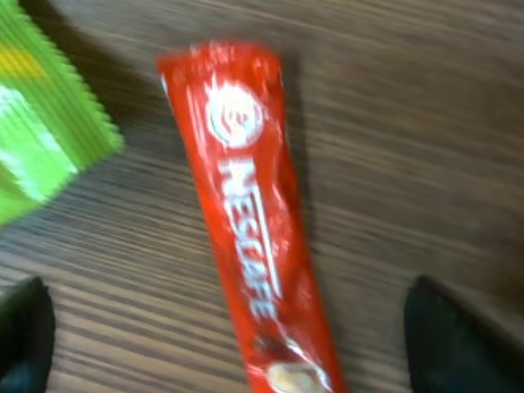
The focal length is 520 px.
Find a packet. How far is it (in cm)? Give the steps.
Pixel: (222, 76)
Opposite edges: (210, 243), (300, 217)
Size in pixels = √((300 − 210)² + (243 − 217)²) = 94 px
Real size ≈ 2.6 cm
Distance = focal length × real size / size in pixels = 520 × 2.6 / 94 = 14.4 cm
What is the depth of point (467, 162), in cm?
14.2
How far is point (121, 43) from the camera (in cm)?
14.9
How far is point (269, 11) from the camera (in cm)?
14.1
